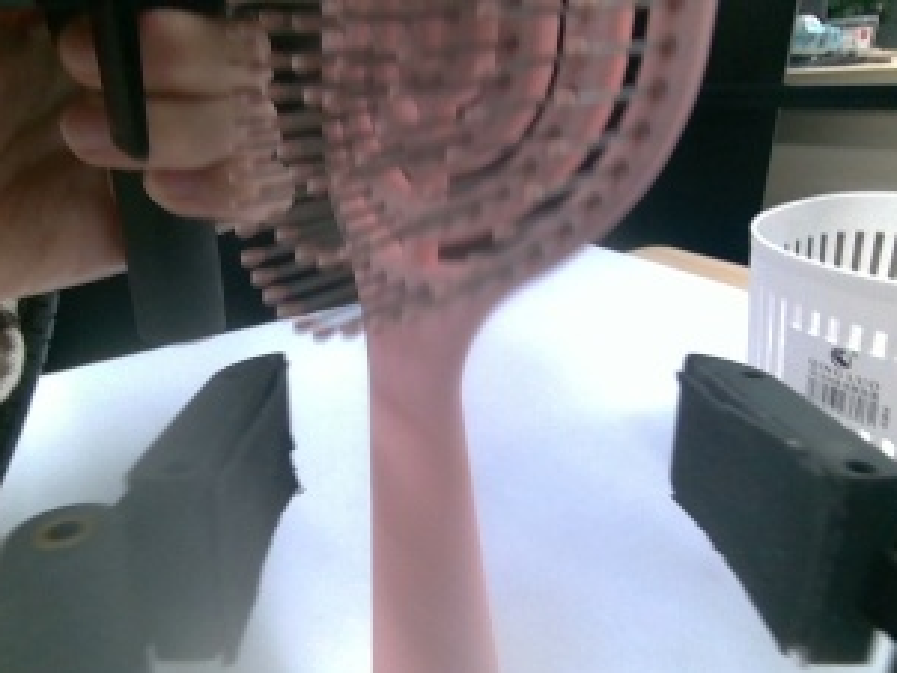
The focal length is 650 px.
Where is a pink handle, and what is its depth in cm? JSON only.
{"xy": [427, 504], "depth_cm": 12.0}
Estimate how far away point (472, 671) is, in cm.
12.9
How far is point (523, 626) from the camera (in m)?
0.225
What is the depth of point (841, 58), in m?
1.648
